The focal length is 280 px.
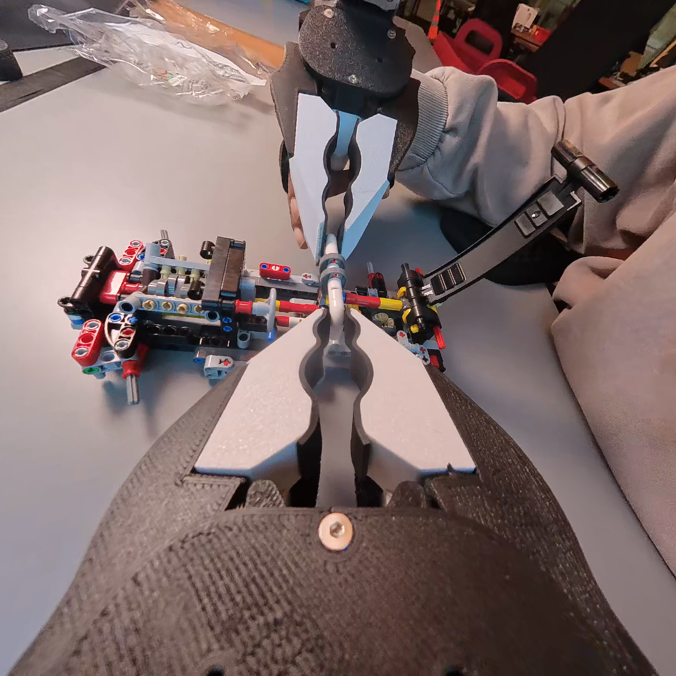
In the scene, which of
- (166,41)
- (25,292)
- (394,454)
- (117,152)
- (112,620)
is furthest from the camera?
(166,41)

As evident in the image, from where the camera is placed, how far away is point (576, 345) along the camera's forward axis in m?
0.257

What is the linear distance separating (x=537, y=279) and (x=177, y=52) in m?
0.517

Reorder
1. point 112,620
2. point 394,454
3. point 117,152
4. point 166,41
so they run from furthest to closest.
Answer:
point 166,41, point 117,152, point 394,454, point 112,620

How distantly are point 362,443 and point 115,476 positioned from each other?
0.441 ft

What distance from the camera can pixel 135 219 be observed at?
0.228 meters

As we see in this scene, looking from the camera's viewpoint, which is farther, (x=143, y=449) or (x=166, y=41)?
(x=166, y=41)

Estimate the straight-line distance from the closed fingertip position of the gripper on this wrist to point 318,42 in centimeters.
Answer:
16.6

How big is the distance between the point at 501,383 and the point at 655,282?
0.445 ft

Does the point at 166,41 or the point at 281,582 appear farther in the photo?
the point at 166,41

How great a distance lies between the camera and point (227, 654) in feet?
0.124

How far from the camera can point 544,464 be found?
0.202 meters

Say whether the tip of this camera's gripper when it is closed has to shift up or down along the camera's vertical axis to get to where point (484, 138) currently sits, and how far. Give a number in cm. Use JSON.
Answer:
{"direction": "up", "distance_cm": 18.2}

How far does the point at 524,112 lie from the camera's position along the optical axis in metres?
0.293

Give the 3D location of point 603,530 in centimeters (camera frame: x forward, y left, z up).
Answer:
(18.5, -17.3, -12.5)

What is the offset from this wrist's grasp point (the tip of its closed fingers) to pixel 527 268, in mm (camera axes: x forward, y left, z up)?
(166, -213, 64)

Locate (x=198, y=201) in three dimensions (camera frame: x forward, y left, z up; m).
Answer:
(0.261, 0.128, 0.126)

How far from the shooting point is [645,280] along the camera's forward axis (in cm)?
22.2

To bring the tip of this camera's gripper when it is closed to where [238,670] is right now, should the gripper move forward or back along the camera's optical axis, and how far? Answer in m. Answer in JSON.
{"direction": "back", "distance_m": 0.116}

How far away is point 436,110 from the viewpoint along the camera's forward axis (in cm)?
25.7

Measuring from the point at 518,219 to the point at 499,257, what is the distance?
20 millimetres

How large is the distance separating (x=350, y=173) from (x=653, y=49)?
599.7cm

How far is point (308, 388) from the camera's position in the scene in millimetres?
99

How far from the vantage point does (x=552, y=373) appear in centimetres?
25.8

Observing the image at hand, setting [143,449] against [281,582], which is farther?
[143,449]

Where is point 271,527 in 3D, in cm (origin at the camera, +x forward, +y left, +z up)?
(5.1, 1.2, -3.4)

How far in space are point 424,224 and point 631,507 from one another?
1.037ft
